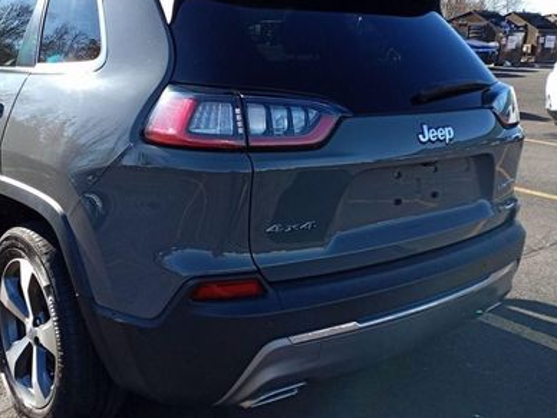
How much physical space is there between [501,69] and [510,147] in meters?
23.5

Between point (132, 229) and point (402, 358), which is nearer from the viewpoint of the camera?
point (132, 229)

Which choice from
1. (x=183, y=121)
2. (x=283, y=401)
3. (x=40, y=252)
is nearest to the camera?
(x=183, y=121)

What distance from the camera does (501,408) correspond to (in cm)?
298

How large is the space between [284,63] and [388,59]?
480 mm

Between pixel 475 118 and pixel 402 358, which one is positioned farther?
pixel 402 358

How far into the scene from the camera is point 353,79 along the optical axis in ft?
7.61

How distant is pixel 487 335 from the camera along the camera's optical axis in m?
3.67

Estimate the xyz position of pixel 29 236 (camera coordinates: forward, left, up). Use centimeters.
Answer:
(249, 89, -10)

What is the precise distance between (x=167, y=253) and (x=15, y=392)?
114cm

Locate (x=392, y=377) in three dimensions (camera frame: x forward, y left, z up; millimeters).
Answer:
(3212, -521, -766)

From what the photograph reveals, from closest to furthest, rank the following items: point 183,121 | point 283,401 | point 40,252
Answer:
1. point 183,121
2. point 40,252
3. point 283,401

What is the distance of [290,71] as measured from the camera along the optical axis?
221 cm

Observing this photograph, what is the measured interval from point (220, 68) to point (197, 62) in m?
0.07

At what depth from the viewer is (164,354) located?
6.91 feet

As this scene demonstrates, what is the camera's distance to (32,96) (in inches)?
98.8

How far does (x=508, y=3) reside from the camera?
76792 mm

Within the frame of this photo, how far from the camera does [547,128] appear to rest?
11160mm

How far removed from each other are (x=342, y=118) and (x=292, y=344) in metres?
0.72

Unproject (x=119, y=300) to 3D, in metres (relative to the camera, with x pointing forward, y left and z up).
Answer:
(2.15, 0.49, -0.28)

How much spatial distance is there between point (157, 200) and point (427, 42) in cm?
132

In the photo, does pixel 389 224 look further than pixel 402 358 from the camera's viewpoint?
No

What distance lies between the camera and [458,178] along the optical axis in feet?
8.63
